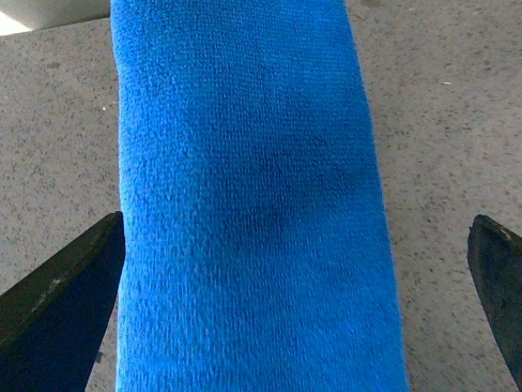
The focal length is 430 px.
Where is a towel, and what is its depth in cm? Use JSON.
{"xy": [245, 167], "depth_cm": 16.2}
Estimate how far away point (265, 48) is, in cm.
18.2
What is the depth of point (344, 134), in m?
0.180
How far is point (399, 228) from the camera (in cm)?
28.1
